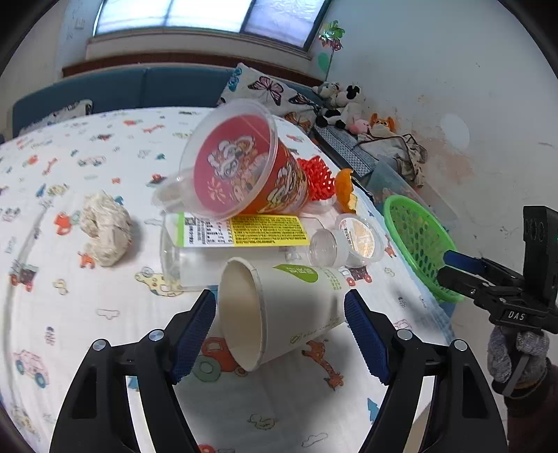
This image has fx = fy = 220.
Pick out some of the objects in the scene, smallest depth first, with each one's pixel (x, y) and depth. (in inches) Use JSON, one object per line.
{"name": "white paper cup", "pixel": [266, 313], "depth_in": 4.0}
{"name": "crumpled white tissue", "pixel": [108, 224], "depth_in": 4.9}
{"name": "small round plastic container", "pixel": [235, 161], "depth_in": 6.4}
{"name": "small round plastic container", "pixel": [365, 243], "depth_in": 9.5}
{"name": "orange peel", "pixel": [343, 185], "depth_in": 10.6}
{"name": "green plastic basket", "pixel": [423, 242], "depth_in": 18.5}
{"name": "clear plastic container", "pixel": [384, 182], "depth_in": 33.1}
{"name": "stuffed toy", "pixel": [380, 128], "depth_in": 39.1}
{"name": "butterfly print pillow", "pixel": [283, 101], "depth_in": 41.1}
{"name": "stuffed toy", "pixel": [360, 126], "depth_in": 42.5}
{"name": "stuffed toy", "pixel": [327, 91], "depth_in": 45.5}
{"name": "stuffed toy", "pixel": [334, 114], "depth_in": 46.2}

